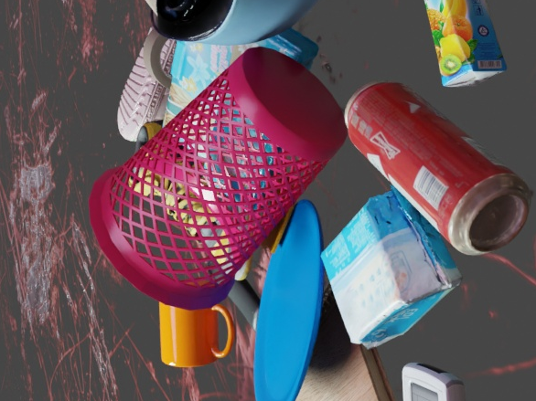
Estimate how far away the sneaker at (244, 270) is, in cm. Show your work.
Edges: (147, 122), (237, 281)
True size across the view ≈ 22.9 cm
Size in the image = √((237 − 147)² + (281 − 122)²) = 183 px
Focal length ≈ 840 px
Depth = focal length × true size ÷ size in the image = 840 × 22.9 ÷ 183 = 105.1 cm
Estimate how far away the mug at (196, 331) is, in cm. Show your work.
Edges: (159, 334), (235, 334)
True size across the view ≈ 10.1 cm
Size in the image = 235 − 159 = 76 px
Depth = focal length × true size ÷ size in the image = 840 × 10.1 ÷ 76 = 111.6 cm
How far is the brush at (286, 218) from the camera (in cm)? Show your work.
Edges: (302, 188), (264, 252)
True size across the view ≈ 8.0 cm
Size in the image = √((302 − 264)² + (252 − 188)²) = 74 px
Depth = focal length × true size ÷ size in the image = 840 × 8.0 ÷ 74 = 90.8 cm
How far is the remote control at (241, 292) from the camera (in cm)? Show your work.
Edges: (246, 261), (256, 328)
True size across the view ≈ 8.5 cm
Size in the image = √((256 − 246)² + (328 − 261)²) = 68 px
Depth = focal length × true size ÷ size in the image = 840 × 8.5 ÷ 68 = 105.0 cm
